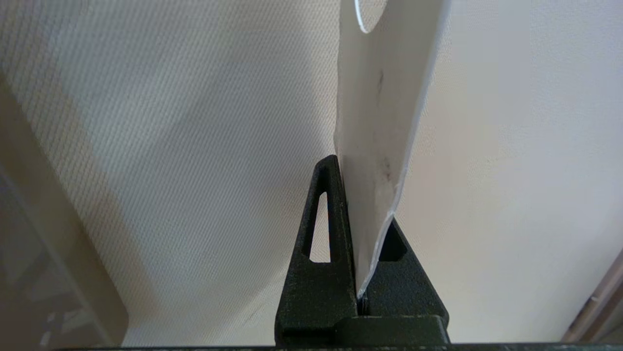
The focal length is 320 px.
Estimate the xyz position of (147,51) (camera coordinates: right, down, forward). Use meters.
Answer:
(-0.063, -0.049, 0.119)

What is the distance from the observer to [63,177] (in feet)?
0.406

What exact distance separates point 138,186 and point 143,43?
0.196ft

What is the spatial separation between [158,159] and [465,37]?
17.9 cm

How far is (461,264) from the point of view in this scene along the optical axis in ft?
1.051

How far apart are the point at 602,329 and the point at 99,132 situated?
1.185m

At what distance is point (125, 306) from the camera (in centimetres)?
16.2

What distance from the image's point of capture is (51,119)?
0.373ft

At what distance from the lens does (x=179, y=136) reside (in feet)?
0.453

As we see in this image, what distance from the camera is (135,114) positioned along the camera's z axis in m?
0.126

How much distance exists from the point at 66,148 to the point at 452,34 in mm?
197

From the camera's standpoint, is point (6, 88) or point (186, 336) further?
point (186, 336)

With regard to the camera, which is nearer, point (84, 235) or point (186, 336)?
point (84, 235)

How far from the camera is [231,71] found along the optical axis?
13.7cm

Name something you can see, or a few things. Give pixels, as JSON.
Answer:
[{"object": "sign", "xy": [381, 97]}]

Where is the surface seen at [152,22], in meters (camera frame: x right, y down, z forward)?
(-0.060, -0.058, 0.116)

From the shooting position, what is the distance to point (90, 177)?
0.128 m

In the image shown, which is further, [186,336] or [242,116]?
[186,336]
